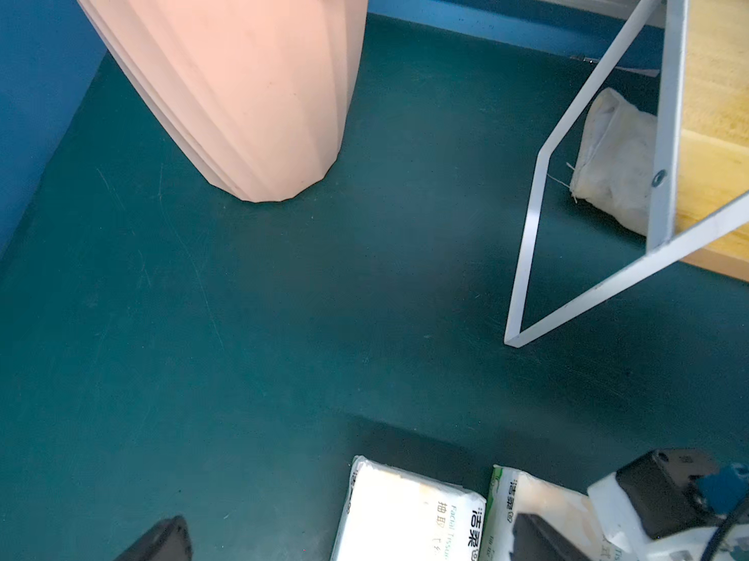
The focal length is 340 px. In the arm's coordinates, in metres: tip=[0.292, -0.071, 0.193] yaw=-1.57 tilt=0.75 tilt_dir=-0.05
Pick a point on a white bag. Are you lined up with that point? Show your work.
White bag: pixel (616, 164)
Where the gripper would land if lowered straight down: (340, 453)
Offset right in the picture ~ 0.260 m
Offset up in the picture ~ 0.243 m
Picture right, in the arm's axes = (cos(yaw), sin(yaw)) = (cos(-1.57), sin(-1.57)) = (0.001, -1.000)
Picture up, in the arm's axes = (-sin(yaw), cos(yaw)) = (1.000, 0.001)
Move = offset right * picture right + offset up * picture up = 0.260 * (0.001, -1.000) + 0.243 * (1.000, 0.001) = (0.243, -0.260) m
New position = tip + move = (0.292, -0.071) + (0.243, -0.260) = (0.535, -0.331) m
Distance to move = sqrt(0.243**2 + (-0.260)**2) = 0.356 m
Lined up (within 0.02 m)? 0.356 >= 0.02, so no
